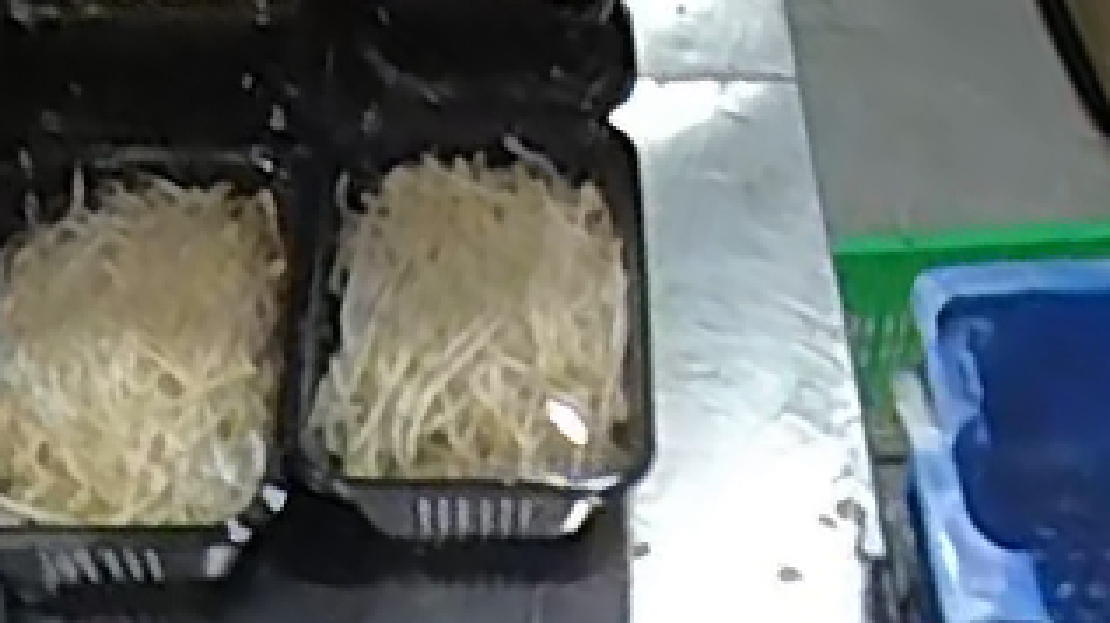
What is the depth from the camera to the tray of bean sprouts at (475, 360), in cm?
71.9
